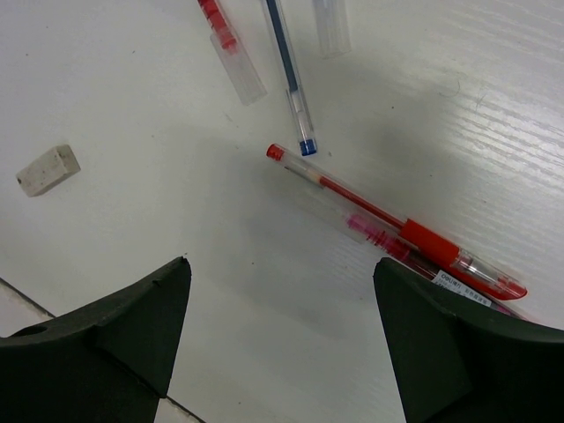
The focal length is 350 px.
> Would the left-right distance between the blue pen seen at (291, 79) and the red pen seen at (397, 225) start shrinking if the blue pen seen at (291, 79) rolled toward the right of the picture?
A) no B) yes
B
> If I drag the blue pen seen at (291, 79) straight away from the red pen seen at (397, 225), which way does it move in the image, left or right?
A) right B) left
B
